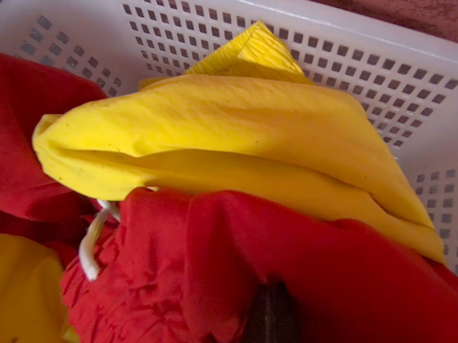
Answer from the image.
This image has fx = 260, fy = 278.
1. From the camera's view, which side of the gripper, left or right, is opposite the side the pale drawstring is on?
Right.
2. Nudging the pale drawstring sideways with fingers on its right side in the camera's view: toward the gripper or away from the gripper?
Away from the gripper.
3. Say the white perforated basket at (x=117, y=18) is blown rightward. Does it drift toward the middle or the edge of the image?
The middle.
